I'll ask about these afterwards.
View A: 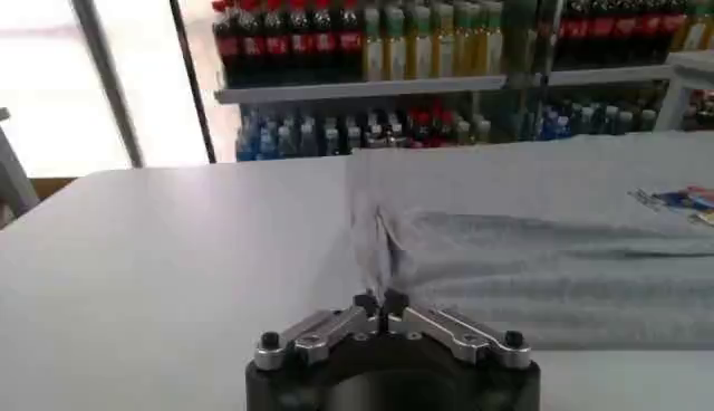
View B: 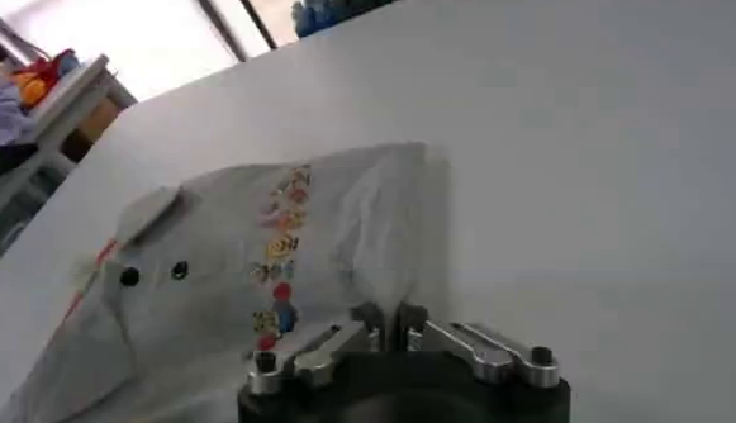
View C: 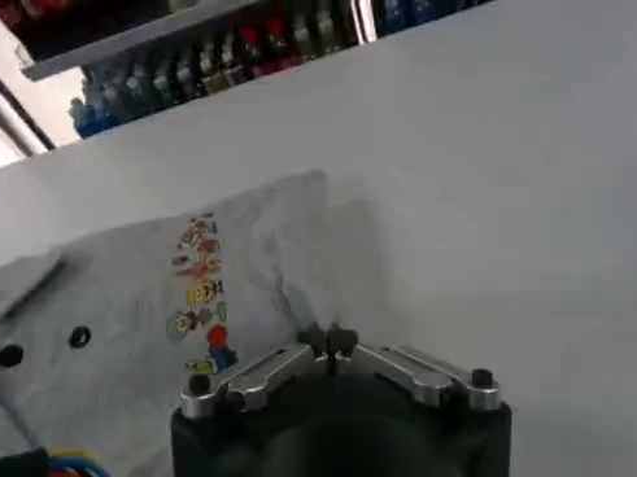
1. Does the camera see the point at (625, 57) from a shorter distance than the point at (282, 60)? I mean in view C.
yep
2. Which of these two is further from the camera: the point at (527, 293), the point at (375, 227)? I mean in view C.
point at (375, 227)
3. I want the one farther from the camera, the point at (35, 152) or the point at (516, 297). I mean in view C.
point at (35, 152)
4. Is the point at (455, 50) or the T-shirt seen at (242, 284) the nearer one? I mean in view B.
T-shirt seen at (242, 284)
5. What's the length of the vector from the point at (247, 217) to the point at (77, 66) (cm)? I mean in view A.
189.4
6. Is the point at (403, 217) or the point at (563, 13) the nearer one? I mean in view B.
point at (403, 217)
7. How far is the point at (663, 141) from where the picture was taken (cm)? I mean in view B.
22.9
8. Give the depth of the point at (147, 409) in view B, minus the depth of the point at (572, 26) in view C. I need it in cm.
-15.5
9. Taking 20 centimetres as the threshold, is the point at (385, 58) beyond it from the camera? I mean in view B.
yep
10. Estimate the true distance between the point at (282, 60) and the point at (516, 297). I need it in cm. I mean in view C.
116.0
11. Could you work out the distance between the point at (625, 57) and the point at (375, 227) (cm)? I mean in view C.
25.7
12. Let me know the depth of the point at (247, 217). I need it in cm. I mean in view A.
32.8
